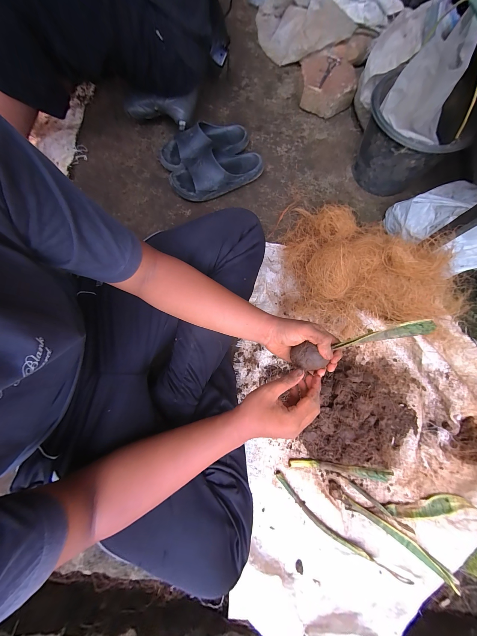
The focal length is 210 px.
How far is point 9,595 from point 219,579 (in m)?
0.287

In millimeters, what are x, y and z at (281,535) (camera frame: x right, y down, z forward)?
(99, 505, 494)

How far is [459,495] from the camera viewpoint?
503mm

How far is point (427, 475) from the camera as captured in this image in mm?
520

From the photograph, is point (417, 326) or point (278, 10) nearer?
point (417, 326)

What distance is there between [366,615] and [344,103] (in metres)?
1.456

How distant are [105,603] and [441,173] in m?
1.621

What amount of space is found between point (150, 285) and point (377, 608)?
32.76 inches

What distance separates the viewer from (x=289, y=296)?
61.6cm

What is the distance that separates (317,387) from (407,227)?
55.9cm

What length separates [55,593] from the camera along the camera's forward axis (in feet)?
1.686

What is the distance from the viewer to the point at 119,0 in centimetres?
50.3

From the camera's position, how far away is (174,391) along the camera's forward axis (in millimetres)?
459

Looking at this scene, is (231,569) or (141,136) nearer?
(231,569)

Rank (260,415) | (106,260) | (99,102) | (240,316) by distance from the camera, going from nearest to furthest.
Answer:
(106,260), (260,415), (240,316), (99,102)

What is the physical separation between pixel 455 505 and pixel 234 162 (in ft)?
3.591

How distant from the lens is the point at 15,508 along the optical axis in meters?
0.225

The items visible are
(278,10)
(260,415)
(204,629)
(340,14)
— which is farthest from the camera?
(278,10)

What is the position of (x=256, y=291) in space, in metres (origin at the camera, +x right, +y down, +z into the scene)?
(0.054, -0.079, 0.625)

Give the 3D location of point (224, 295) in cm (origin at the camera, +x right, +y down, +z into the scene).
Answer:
(-2.5, -4.1, 38.6)

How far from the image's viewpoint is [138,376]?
0.424m

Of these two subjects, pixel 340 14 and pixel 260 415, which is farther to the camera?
pixel 340 14

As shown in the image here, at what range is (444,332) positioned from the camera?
0.593 m
